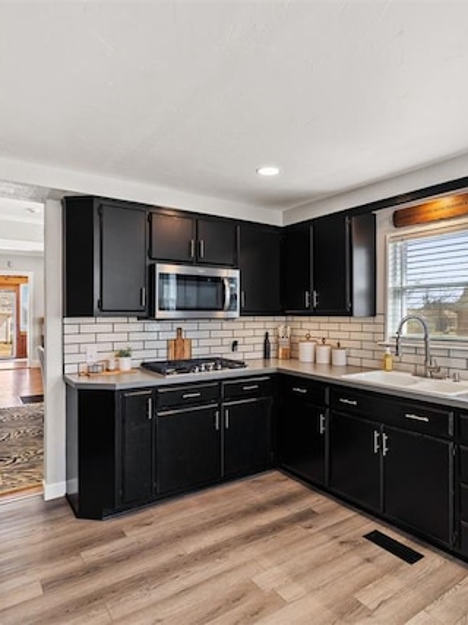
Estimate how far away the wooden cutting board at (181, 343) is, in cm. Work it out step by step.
Edge pixels: (179, 327), (179, 360)
True span ≈ 29.6 cm
Span in the image = 360 - 327 = 33 px
Focal length ≈ 430 px
Distance = focal length * true span / span in the image = 430 * 29.6 / 33 = 385.7 cm
